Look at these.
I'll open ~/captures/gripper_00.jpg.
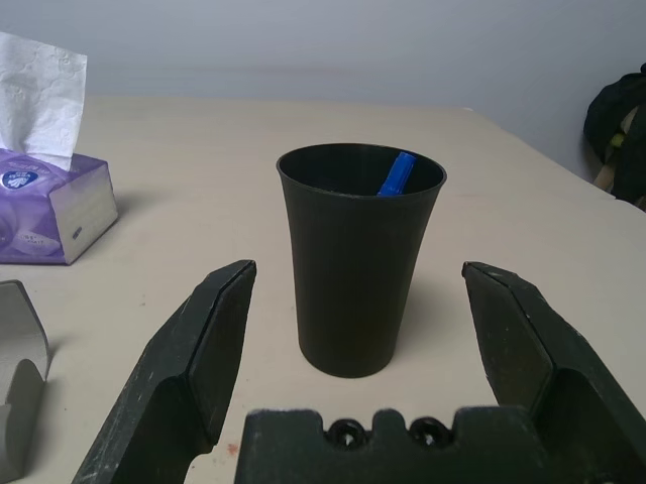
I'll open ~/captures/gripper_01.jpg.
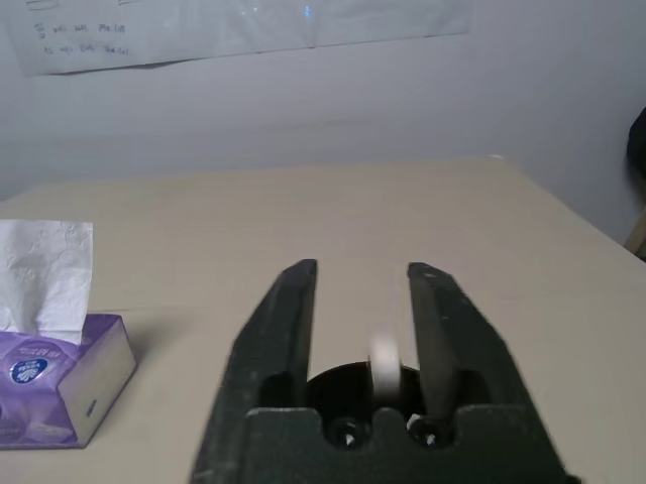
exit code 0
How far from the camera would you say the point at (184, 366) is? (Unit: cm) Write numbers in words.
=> thirty-eight centimetres
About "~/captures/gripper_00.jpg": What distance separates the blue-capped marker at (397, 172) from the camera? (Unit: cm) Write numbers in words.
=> twenty-one centimetres
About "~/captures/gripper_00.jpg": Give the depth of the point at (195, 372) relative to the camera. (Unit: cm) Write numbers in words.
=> eight centimetres
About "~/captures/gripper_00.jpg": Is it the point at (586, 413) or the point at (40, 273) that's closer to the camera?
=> the point at (586, 413)
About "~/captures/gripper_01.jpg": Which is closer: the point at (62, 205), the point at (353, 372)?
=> the point at (353, 372)
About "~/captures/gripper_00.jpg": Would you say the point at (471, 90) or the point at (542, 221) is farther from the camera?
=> the point at (471, 90)
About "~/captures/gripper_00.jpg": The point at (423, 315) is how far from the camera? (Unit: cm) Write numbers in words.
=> twenty-eight centimetres
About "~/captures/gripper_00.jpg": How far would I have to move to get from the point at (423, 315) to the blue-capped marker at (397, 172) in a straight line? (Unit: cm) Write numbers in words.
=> eleven centimetres
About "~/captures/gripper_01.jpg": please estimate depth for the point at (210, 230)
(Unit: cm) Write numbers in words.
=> sixty-eight centimetres
